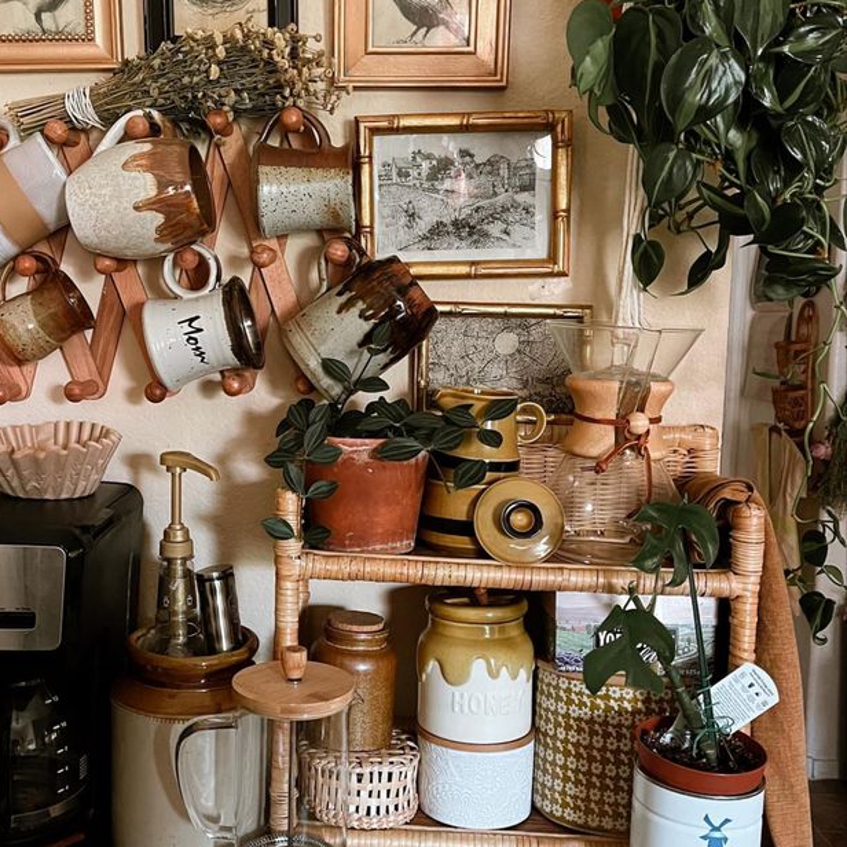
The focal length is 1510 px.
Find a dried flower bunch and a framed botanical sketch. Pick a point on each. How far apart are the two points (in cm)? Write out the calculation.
Dried flower bunch: at (200, 81), depth ≈ 128.5 cm
Framed botanical sketch: at (466, 190), depth ≈ 134.6 cm
Gap in the image plane ≈ 24.7 cm
Depth gap = 134.6 - 128.5 = 6.1 cm
Straight-line distance = √(gap in the image plane² + depth gap²) = √(24.7² + 6.1²) = 25.4 cm
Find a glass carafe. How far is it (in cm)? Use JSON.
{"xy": [281, 792], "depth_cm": 120.5}
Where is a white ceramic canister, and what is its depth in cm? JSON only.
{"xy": [154, 774], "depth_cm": 121.7}
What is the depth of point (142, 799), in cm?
122.3
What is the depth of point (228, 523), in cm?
139.0
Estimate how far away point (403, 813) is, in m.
1.241
